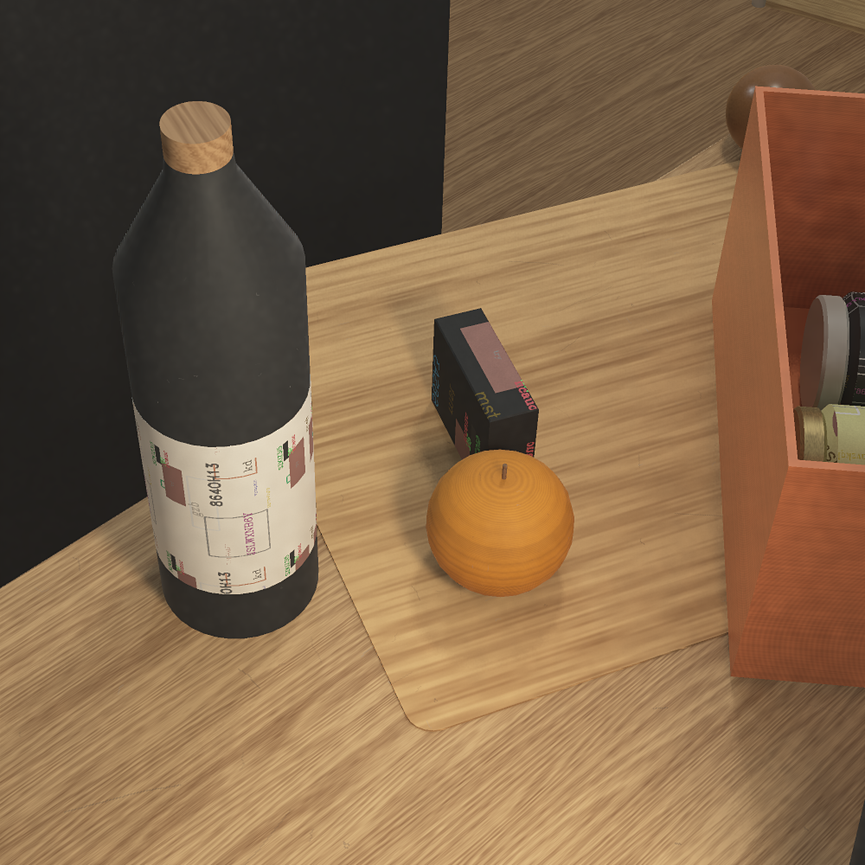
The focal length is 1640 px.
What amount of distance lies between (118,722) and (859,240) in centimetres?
54.2

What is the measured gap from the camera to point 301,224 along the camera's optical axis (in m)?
1.482

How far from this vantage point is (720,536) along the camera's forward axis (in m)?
0.946

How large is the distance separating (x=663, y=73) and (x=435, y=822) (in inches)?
69.74

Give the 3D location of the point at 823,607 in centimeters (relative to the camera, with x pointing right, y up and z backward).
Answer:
(19.9, -8.9, -83.0)

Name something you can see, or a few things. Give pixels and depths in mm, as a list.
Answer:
- box (479, 388): 924 mm

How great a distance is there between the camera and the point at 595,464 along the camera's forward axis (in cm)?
98.1

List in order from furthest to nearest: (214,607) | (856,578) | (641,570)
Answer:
(641,570) > (214,607) > (856,578)

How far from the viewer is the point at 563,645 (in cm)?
89.1

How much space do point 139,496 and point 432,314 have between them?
0.565 meters

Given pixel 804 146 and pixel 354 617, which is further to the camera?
pixel 804 146

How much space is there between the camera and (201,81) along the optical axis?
129.3cm

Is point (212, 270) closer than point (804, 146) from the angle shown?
Yes

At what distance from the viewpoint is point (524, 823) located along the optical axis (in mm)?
818

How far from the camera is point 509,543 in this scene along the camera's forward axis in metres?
0.861

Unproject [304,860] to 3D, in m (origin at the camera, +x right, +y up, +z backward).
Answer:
(-0.063, -0.210, -0.802)

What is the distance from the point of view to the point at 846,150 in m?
0.982

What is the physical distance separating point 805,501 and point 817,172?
0.299 m
